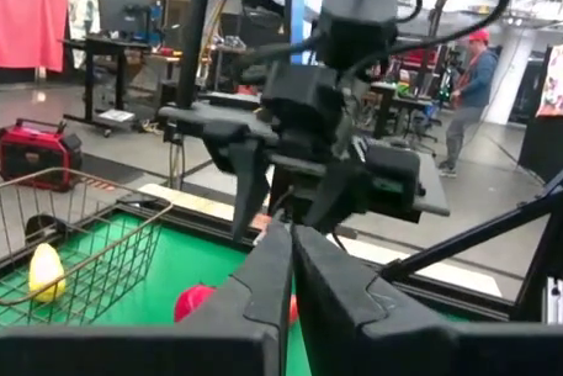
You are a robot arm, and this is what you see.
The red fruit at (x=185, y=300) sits 401 mm from the gripper's fingertips.
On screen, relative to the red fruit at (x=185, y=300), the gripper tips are higher.
